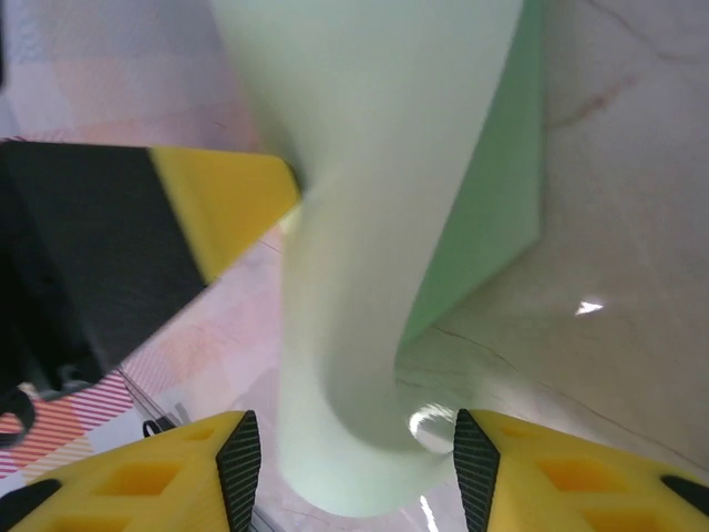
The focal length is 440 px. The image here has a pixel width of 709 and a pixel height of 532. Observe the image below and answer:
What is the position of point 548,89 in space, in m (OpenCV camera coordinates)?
(0.033, -0.030, 0.072)

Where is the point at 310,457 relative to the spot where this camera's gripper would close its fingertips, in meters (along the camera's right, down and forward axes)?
(-0.017, 0.039, 0.077)

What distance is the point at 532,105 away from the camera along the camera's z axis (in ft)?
0.246

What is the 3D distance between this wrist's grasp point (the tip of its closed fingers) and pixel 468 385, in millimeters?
36

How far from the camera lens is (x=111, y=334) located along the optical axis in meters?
0.105

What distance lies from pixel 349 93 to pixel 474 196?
0.134ft

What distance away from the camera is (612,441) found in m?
0.087

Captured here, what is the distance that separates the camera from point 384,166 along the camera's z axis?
10.6cm

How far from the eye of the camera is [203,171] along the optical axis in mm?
105

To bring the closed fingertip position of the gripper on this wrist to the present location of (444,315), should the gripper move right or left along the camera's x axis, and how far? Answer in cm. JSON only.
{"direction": "right", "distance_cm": 2.2}

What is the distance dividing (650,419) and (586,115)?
5.6 centimetres

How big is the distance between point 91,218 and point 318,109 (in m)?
0.062

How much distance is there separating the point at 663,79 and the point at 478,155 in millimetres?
32

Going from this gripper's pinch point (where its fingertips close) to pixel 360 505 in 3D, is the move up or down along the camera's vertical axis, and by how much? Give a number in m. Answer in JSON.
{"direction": "down", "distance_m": 0.053}

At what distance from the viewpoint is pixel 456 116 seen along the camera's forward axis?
3.41 inches

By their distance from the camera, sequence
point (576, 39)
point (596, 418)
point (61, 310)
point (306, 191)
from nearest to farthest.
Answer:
point (576, 39) < point (596, 418) < point (61, 310) < point (306, 191)

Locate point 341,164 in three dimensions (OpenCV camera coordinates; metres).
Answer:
(-0.002, -0.028, 0.117)

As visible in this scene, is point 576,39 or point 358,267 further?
point 358,267

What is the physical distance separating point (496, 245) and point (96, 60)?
0.805 ft

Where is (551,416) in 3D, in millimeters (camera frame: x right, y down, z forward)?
(45, 33, 96)

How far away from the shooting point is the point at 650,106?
0.063m

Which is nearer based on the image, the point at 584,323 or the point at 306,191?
the point at 584,323

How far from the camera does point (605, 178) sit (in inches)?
2.78

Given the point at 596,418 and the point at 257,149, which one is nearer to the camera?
the point at 596,418

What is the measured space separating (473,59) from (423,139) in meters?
0.019

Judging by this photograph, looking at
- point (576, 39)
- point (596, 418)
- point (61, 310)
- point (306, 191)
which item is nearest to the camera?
point (576, 39)

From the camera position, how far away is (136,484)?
0.231 feet
